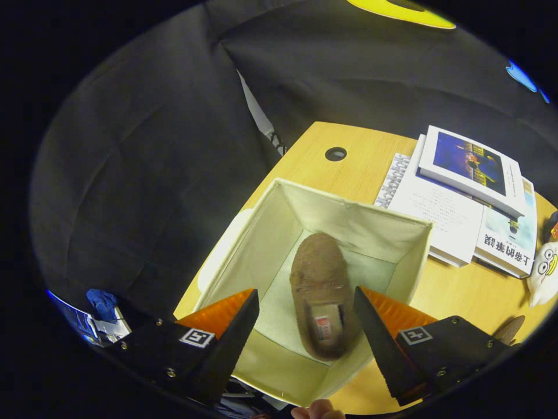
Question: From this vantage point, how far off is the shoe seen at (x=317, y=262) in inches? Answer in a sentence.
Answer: From the viewpoint of this photo, the shoe seen at (x=317, y=262) is 10 in away.

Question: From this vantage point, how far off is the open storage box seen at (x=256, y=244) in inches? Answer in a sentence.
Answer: From the viewpoint of this photo, the open storage box seen at (x=256, y=244) is 10 in away.

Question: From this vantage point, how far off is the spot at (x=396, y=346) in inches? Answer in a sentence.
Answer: From the viewpoint of this photo, the spot at (x=396, y=346) is 2 in away.

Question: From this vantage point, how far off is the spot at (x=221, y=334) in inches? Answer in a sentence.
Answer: From the viewpoint of this photo, the spot at (x=221, y=334) is 3 in away.

